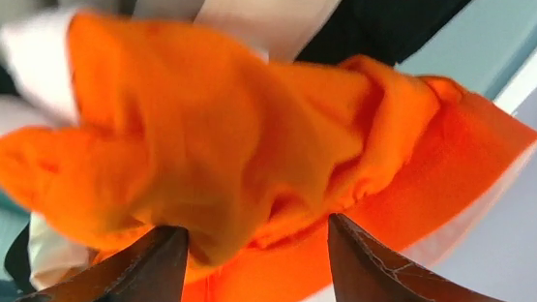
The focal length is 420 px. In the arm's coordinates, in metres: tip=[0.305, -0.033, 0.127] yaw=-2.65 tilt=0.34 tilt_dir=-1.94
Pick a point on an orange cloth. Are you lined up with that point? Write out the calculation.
Orange cloth: pixel (227, 144)
Spot straight below the gripper: (256, 221)
Offset right in the image ≈ -0.009 m
Offset up in the image ≈ 0.034 m
Image right, in the arm's axes = (cos(yaw), sin(yaw)) = (cos(-2.65), sin(-2.65)) = (-0.882, -0.472)
Image up, in the arm's axes = (-sin(yaw), cos(yaw)) = (0.472, -0.882)
Move = offset right × image right + offset up × image up = -0.009 × (-0.882, -0.472) + 0.034 × (0.472, -0.882) = (0.024, -0.026) m
Target = tip + move = (0.305, -0.033) + (0.024, -0.026) = (0.329, -0.059) m
Distance to move = √(0.024² + (-0.026)²) = 0.035 m
Lined up (within 0.02 m)? 0.035 ≥ 0.02, so no
